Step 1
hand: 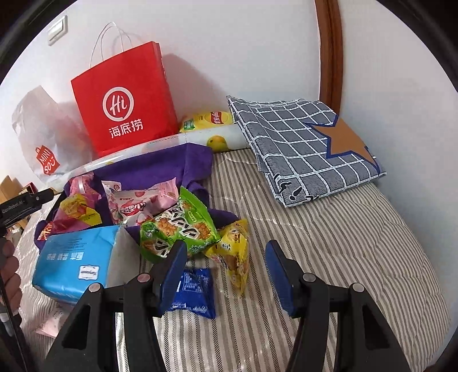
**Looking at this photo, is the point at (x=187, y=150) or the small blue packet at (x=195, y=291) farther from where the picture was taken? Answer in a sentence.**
Of the point at (x=187, y=150) and the small blue packet at (x=195, y=291), the more remote from the camera is the point at (x=187, y=150).

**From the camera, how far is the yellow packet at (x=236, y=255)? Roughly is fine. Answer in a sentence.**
From where the picture was taken, the yellow packet at (x=236, y=255) is about 137 mm away.

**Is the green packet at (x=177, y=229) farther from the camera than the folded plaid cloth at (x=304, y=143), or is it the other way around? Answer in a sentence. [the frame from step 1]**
Seen from the camera, of the green packet at (x=177, y=229) and the folded plaid cloth at (x=304, y=143) the further one is the folded plaid cloth.

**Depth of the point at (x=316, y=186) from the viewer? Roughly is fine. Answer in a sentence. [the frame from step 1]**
The point at (x=316, y=186) appears at a camera distance of 223 mm.

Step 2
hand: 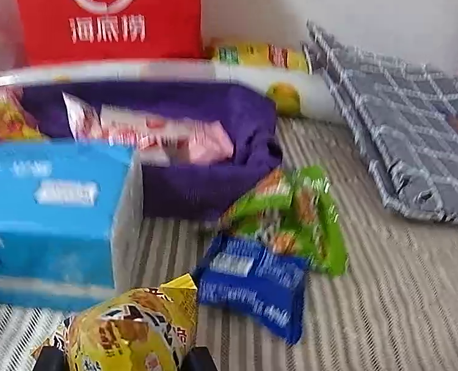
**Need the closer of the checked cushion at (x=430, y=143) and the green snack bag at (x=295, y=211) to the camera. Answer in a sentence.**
Between the green snack bag at (x=295, y=211) and the checked cushion at (x=430, y=143), the nearer to the camera turns out to be the green snack bag.

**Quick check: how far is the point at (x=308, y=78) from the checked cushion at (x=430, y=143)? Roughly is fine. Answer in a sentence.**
Measured in 3D, the distance from the point at (x=308, y=78) to the checked cushion at (x=430, y=143) is 158 mm.

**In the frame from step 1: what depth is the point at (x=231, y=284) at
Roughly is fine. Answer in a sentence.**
The distance between the lens and the point at (x=231, y=284) is 165 mm.

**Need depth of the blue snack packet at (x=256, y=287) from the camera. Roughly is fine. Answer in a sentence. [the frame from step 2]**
The blue snack packet at (x=256, y=287) has a depth from the camera of 179 mm.

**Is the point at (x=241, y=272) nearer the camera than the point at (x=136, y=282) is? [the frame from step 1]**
no

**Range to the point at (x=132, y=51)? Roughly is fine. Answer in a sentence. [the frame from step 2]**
From the lens, the point at (x=132, y=51) is about 434 mm away.

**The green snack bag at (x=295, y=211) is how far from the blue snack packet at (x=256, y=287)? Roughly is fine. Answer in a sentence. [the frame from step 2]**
In the real scene, the blue snack packet at (x=256, y=287) and the green snack bag at (x=295, y=211) are separated by 48 mm, point to point.

